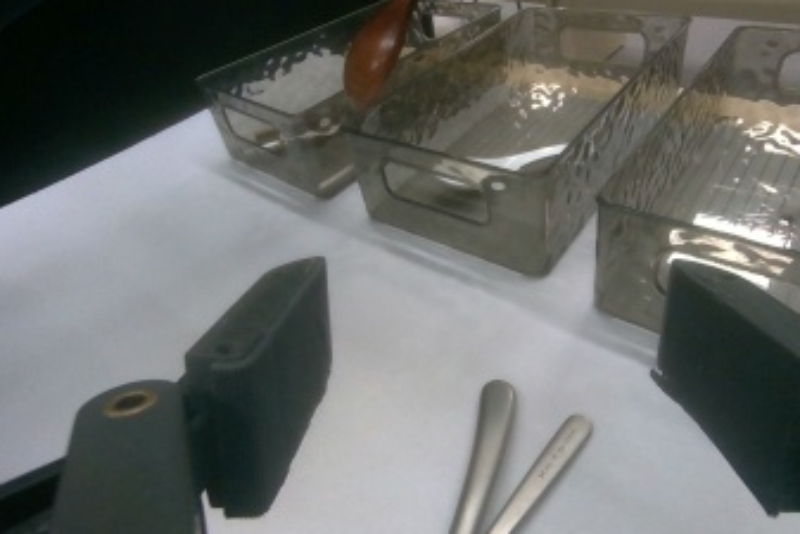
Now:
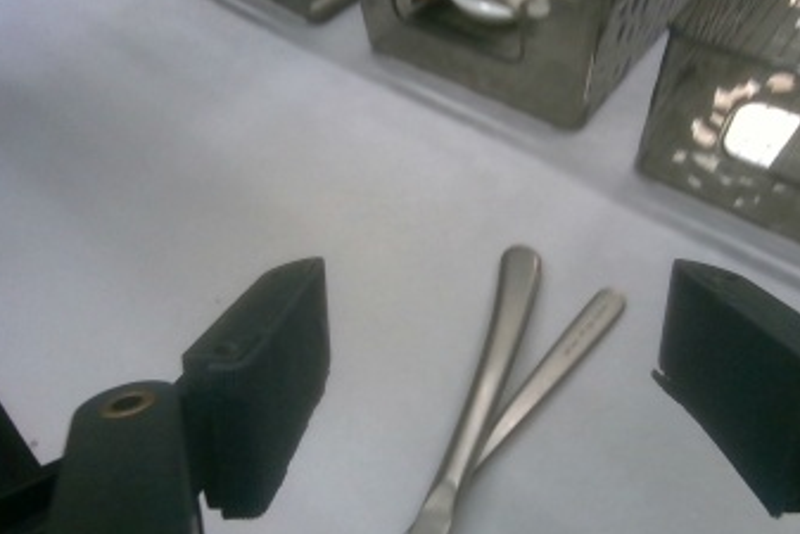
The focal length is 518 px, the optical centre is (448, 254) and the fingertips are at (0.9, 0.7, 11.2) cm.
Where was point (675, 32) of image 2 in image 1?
[602, 201]
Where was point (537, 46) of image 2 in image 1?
[501, 211]
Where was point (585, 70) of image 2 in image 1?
[543, 227]
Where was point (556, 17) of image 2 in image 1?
[513, 190]
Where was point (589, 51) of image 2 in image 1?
[544, 213]
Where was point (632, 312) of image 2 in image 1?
[599, 434]
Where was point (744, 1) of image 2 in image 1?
[659, 175]
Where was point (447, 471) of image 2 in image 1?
out of view
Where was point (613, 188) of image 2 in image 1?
[577, 325]
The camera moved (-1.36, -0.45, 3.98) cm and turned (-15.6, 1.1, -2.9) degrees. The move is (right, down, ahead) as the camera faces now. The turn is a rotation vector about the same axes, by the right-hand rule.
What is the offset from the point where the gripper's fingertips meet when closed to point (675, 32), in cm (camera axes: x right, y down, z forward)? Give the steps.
In image 1: (602, 201)
Lens distortion: small
Without the rotation = (602, 201) rotated by (15.6, -1.1, 2.9) degrees = (607, 60)
Parallax in x = 607 - 675 = -68 px
Pixels from centre = 607 - 448 = 159 px
Depth = (focal length · move right - pixels from centre · move ahead) / parallax = (518 · (-1.36) - 159 · 3.98) / (-68) = (-704.48 - 632.82) / (-68) = -1337.3 / (-68) = 19.7 cm
Right of the camera = (x - centre x) · depth / focal length = (675 - 448) · 19.7 / 518 = 8.6 cm
Down from the camera = (y - centre y) · depth / focal length = (32 - 254) · 19.7 / 518 = -8.4 cm
From the fingertips = (right, down, depth) - fingertips = (8.6, -8.4, 19.7) - (0.9, 0.7, 11.2) = (7.7, -9.1, 8.5) cm
Between the fingers? no
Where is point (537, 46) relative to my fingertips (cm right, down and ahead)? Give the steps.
In image 1: (501, 211)
Lens distortion: small
Without the rotation = (501, 211) rotated by (15.6, -1.1, 2.9) degrees = (500, 65)
Parallax in x = 500 - 537 = -37 px
Pixels from centre = 500 - 448 = 52 px
Depth = (focal length · move right - pixels from centre · move ahead) / parallax = (518 · (-1.36) - 52 · 3.98) / (-37) = (-704.48 - 206.96) / (-37) = -911.44 / (-37) = 24.6 cm
Right of the camera = (x - centre x) · depth / focal length = (537 - 448) · 24.6 / 518 = 4.2 cm
Down from the camera = (y - centre y) · depth / focal length = (46 - 254) · 24.6 / 518 = -9.9 cm
From the fingertips = (right, down, depth) - fingertips = (4.2, -9.9, 24.6) - (0.9, 0.7, 11.2) = (3.3, -10.6, 13.4) cm
Between the fingers? no
